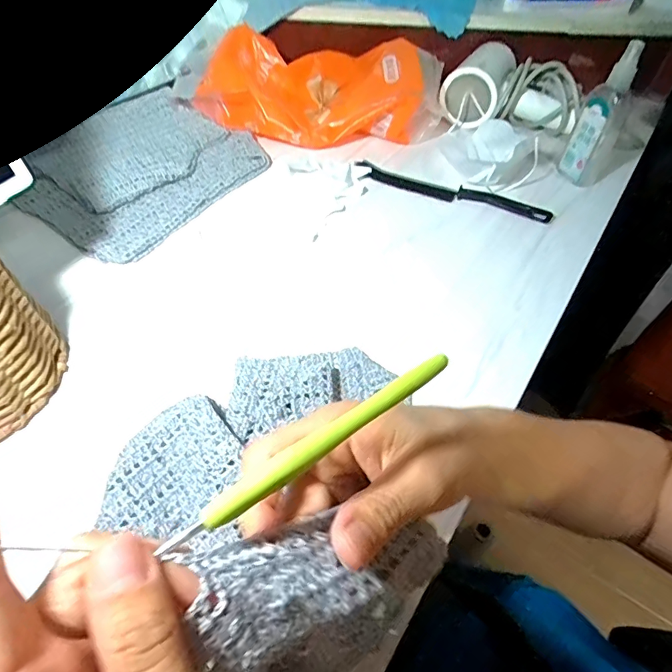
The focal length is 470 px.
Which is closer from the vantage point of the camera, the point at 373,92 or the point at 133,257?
the point at 133,257

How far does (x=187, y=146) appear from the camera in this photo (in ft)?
1.84

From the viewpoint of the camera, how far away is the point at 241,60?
58.2 cm

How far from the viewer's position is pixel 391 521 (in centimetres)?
16.5

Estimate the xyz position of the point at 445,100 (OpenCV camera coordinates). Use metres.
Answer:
(0.149, -0.321, 0.634)

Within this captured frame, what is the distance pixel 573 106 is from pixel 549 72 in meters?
0.06

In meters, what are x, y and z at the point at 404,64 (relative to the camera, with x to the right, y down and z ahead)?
(0.086, -0.341, 0.585)

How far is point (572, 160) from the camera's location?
547mm

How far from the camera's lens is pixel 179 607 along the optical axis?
130 mm

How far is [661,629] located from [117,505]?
0.59 metres

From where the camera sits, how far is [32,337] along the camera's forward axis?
324mm

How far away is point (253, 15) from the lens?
0.62 meters

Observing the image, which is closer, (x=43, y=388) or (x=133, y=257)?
(x=43, y=388)

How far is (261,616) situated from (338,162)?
0.50 metres

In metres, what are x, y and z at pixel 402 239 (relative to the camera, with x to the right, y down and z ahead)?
(0.072, -0.106, 0.510)

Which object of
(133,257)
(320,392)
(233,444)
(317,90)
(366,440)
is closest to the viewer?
(366,440)

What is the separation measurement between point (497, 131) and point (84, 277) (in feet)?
1.68

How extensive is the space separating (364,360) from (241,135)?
1.236ft

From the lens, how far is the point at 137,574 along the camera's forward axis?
0.405 feet

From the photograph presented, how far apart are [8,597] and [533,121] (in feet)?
2.39

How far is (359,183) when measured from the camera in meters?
0.54

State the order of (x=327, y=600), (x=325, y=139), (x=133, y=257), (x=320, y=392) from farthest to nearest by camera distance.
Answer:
(x=325, y=139) → (x=133, y=257) → (x=320, y=392) → (x=327, y=600)
